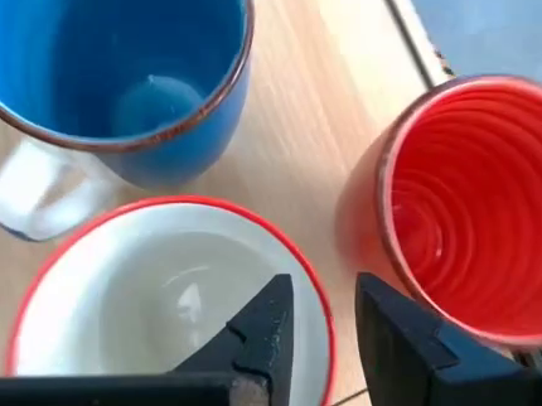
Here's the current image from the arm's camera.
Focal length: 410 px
Q1. Reading this photo right to left, which comes first, the blue mug located at x=110, y=71 or the red mug located at x=516, y=275?
A1. The red mug

Q2. Turning the picture 90 degrees clockwise into portrait, which half would hold the red mug located at x=516, y=275, the bottom or top?
A2. Bottom

Q3. If the robot collected items in top-down order as shown in the photo, which of the blue mug located at x=110, y=71 or the red mug located at x=516, y=275 would be collected earlier?
A3. The blue mug

Q4. In 'the white handle located at x=37, y=164 is ___ the camera than the blue mug located at x=110, y=71', which phrase, farther from or closer to, would make the sentence right?
A4. Closer to

Q5. If the blue mug located at x=110, y=71 and the white handle located at x=37, y=164 were towed in a line straight toward the camera, would the white handle located at x=37, y=164 be in front?
A5. Yes

Q6. Rotating the picture 90 degrees counterclockwise, which would sit farther right, the blue mug located at x=110, y=71 or the red mug located at x=516, y=275?
A6. The red mug

